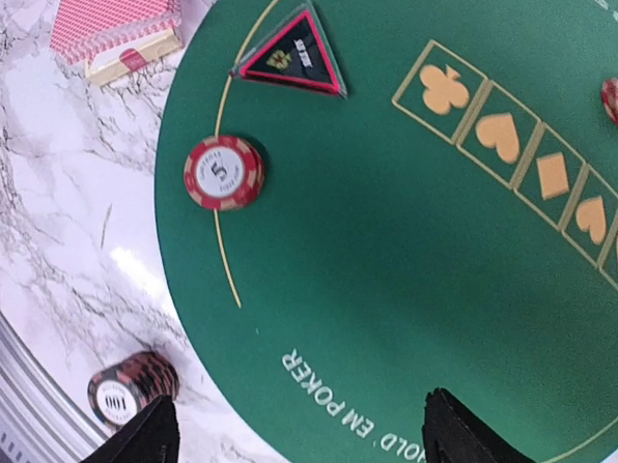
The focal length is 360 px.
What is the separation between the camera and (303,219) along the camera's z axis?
7.64 inches

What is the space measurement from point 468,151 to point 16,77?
0.343 metres

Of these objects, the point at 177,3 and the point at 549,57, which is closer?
the point at 177,3

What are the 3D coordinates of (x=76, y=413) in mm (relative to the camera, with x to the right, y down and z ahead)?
(-168, 132, 197)

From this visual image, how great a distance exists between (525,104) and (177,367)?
0.275 m

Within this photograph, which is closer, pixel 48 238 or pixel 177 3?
pixel 177 3

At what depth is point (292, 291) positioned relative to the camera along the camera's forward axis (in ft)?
0.634

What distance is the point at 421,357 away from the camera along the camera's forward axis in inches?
7.51

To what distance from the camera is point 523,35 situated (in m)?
0.194

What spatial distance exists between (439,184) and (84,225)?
0.720ft

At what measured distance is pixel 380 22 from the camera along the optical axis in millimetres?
197

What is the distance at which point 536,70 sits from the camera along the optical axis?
194 mm

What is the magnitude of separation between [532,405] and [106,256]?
29.5cm

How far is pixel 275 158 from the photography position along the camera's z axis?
19.5 centimetres

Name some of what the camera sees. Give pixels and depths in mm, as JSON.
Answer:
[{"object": "black-and-red triangular marker", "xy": [291, 59], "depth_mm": 192}, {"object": "red chip", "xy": [222, 172], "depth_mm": 182}]

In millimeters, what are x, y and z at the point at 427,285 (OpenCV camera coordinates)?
(67, 30, 192)

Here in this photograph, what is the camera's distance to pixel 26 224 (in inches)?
7.89
